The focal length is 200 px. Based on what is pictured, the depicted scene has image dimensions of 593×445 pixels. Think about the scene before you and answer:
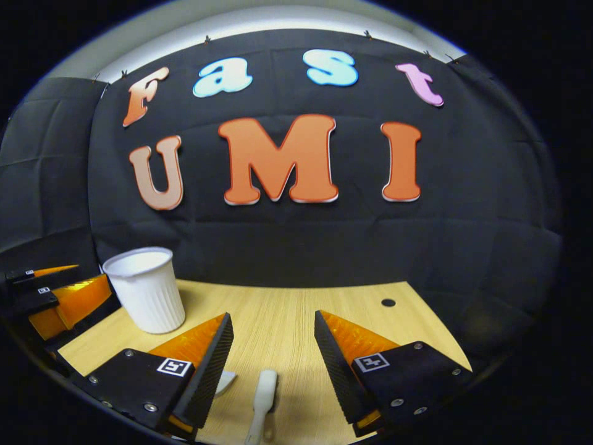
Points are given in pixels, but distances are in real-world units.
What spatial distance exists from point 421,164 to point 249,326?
785 millimetres

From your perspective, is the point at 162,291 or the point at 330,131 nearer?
the point at 162,291

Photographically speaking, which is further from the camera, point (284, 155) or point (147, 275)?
point (284, 155)

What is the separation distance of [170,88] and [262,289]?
3.232 ft

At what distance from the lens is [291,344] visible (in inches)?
15.69

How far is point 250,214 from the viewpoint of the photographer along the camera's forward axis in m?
0.612

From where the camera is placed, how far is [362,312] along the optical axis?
51.8 centimetres

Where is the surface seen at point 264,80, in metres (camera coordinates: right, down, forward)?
(-0.080, -0.540, 0.495)

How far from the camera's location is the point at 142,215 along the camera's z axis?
24.45 inches

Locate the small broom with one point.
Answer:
(261, 398)

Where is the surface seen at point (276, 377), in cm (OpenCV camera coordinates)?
(-2.3, 34.7, 27.7)

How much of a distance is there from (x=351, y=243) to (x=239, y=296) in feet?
1.408

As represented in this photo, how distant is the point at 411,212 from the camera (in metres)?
0.593

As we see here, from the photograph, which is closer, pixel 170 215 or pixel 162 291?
pixel 162 291

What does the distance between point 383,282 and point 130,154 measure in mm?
1169

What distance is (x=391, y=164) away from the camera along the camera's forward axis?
560 millimetres

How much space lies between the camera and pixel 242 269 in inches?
26.11

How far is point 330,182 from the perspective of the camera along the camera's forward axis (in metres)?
0.581
